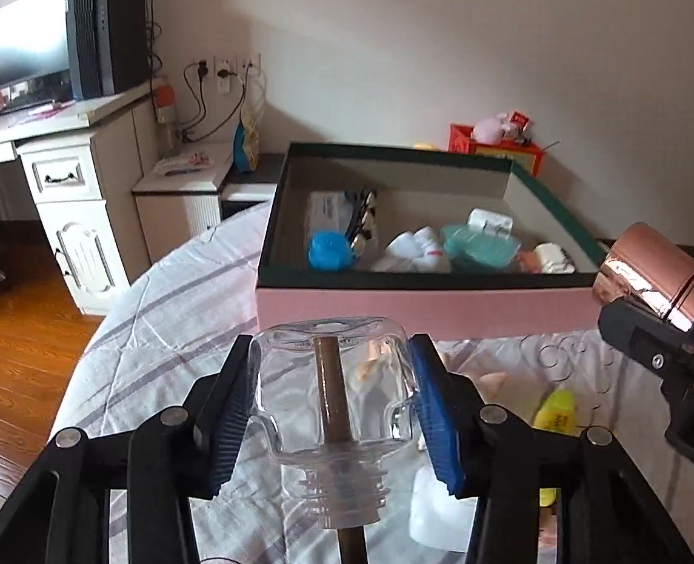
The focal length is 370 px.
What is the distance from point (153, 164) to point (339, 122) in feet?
2.31

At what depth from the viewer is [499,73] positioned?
3.922 feet

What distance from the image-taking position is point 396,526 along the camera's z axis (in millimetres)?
157

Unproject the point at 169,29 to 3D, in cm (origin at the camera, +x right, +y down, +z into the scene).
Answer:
(-64.2, -90.4, 101.2)

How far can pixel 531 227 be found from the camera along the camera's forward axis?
386mm

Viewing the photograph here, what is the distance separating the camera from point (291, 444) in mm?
95

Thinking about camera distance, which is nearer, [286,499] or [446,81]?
[286,499]

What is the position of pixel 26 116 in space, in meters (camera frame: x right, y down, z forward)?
(-1.026, -0.501, 0.772)

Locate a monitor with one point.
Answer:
(29, 36)

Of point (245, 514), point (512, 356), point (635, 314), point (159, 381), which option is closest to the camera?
point (635, 314)

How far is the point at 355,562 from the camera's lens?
0.269ft

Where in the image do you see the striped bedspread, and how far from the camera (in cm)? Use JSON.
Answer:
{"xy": [156, 352], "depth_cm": 22.7}

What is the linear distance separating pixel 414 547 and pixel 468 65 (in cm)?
145.4

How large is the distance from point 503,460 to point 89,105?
3.852ft

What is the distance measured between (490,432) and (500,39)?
4.934ft

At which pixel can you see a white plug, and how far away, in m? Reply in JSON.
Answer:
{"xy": [438, 513], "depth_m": 0.133}

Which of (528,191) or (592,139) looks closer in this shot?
(528,191)

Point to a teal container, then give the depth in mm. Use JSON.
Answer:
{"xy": [480, 242], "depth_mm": 299}

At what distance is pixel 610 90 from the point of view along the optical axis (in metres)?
1.21

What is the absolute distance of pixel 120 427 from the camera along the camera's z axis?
0.18m

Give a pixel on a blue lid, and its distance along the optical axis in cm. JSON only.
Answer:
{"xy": [332, 251], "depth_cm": 20.4}

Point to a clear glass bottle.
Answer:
(332, 394)

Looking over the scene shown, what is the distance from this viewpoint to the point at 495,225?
0.32 meters
